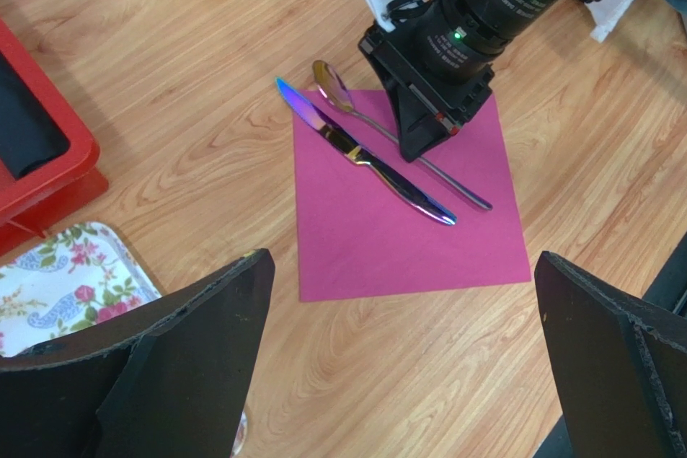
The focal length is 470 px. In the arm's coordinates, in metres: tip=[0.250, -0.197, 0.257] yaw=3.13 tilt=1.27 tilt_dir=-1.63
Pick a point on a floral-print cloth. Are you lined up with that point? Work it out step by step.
Floral-print cloth: at (35, 285)
Spot straight below the gripper: (362, 344)
Offset right in the picture: about -0.248 m
Offset up in the picture: about 0.035 m
Picture right, in the arm's axes = (cos(yaw), sin(yaw)) = (cos(3.13), sin(3.13)) = (-1.000, 0.012)
Picture up, in the arm's axes = (-sin(yaw), cos(yaw)) = (-0.012, -1.000)
Move = offset right * picture right + offset up * picture up = -0.248 * (-1.000, 0.012) + 0.035 * (-0.012, -1.000) = (0.248, -0.038) m
Target = tip + move = (0.250, -0.197) + (0.248, -0.038) = (0.498, -0.235) m
Length of the move = sqrt(0.248^2 + (-0.038)^2) = 0.251 m
Lined up (within 0.02 m)? 0.251 >= 0.02, so no
